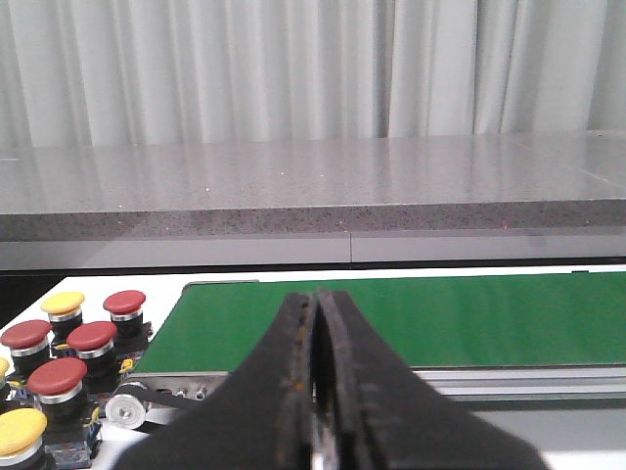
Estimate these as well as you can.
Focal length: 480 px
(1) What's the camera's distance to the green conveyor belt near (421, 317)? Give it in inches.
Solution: 16.2in
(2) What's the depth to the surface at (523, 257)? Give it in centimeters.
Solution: 66.4cm
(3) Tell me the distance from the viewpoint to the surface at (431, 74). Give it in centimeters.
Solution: 120.4cm
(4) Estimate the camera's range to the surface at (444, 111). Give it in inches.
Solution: 48.0in
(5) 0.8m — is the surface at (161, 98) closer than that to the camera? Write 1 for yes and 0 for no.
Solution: 0
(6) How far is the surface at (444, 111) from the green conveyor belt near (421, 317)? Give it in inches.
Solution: 35.9in
